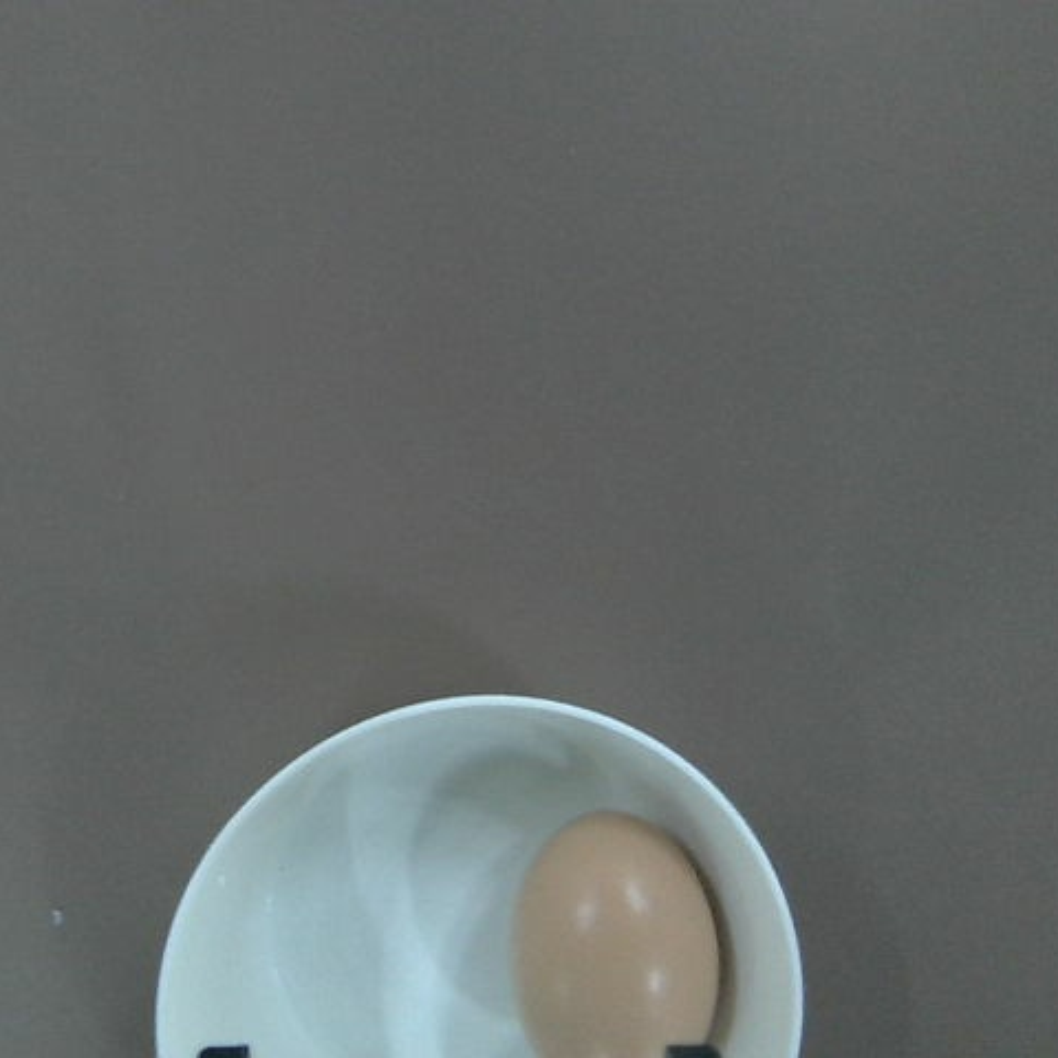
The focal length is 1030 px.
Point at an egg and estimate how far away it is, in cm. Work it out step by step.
Pixel: (616, 957)
Edge pixels: (514, 934), (715, 934)
Apparent span = 715 - 514 = 201 px
Real span ≈ 3.9 cm
Distance = focal length × real span / apparent span = 1030 × 3.9 / 201 = 20.0 cm
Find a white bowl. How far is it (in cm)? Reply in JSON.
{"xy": [342, 924], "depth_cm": 22.7}
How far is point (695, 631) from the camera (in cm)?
23.5
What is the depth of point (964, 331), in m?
0.23
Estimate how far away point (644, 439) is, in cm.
23.3
